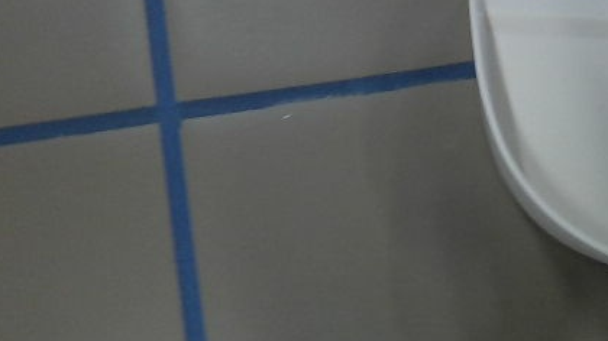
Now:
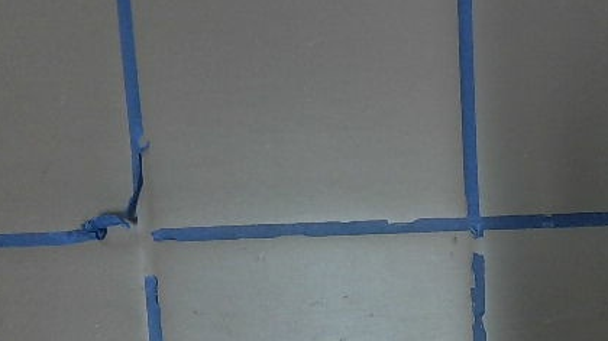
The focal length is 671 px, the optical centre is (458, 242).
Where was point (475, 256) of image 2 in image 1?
out of view
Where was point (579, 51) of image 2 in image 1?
[361, 318]
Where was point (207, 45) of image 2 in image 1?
out of view
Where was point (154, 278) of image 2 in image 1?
out of view
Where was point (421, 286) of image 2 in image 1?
out of view
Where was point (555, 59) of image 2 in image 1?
[329, 334]
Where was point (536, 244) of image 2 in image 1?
out of view
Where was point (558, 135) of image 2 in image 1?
out of view
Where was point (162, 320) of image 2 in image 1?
out of view
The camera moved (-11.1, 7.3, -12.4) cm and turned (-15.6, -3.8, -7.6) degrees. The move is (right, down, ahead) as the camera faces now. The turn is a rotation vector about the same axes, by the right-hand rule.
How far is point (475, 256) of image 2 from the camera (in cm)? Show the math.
Match in image 1: out of view, so can't triangulate
Depth by eye ≈ 48.7 cm
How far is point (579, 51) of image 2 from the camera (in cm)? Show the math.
Match in image 1: (361, 318)
Lens distortion: small
With the camera's turn undone = (361, 318) rotated by (15.6, 3.8, 7.6) degrees = (409, 124)
Disparity in x = 409 - 579 = -170 px
Pixels from centre = 409 - 458 = -49 px
Depth = (focal length × move right - pixels from centre × move ahead) / disparity = (671 × (-11.1) - (-49) × (-12.4)) / (-170) = (-7448.1 - 607.6) / (-170) = -8055.7 / (-170) = 47.4 cm
